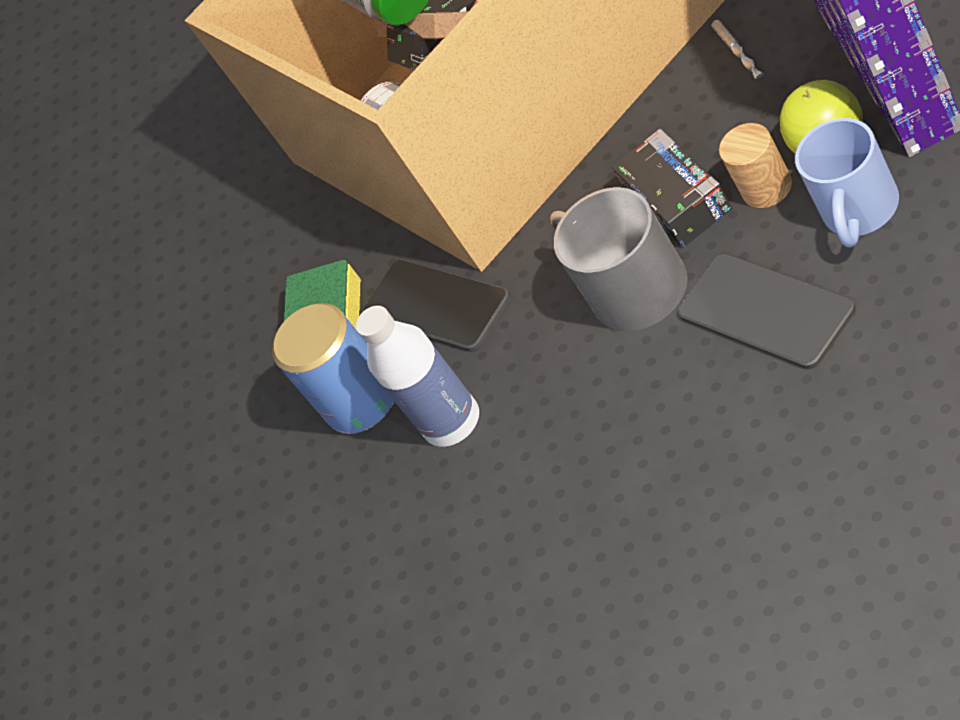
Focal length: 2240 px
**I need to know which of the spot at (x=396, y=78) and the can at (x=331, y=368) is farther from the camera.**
spot at (x=396, y=78)

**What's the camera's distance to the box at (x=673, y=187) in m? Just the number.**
1.99

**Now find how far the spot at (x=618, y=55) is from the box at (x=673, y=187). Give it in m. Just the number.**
0.17

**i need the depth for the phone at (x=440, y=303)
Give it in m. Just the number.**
2.08

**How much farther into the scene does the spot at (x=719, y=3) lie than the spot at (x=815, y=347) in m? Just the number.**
0.29

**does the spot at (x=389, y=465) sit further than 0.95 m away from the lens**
Yep

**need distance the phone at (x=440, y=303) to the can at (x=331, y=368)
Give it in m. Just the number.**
0.16

